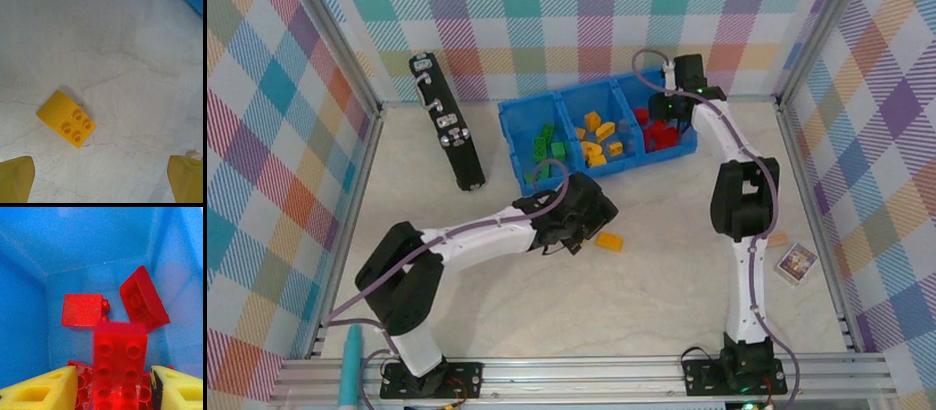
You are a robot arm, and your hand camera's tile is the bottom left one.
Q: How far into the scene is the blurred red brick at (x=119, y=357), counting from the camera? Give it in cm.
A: The distance between the lens and the blurred red brick at (x=119, y=357) is 8.7 centimeters.
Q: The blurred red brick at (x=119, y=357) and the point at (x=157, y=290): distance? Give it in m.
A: The blurred red brick at (x=119, y=357) and the point at (x=157, y=290) sit about 0.115 meters from each other.
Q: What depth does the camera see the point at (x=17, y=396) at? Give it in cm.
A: The distance between the lens and the point at (x=17, y=396) is 6.6 centimeters.
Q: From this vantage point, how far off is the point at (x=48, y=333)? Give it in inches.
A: In this image, the depth of the point at (x=48, y=333) is roughly 8.0 inches.
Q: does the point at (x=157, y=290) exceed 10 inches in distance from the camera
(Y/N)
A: N.
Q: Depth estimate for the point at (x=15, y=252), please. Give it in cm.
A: The depth of the point at (x=15, y=252) is 16.5 centimeters.
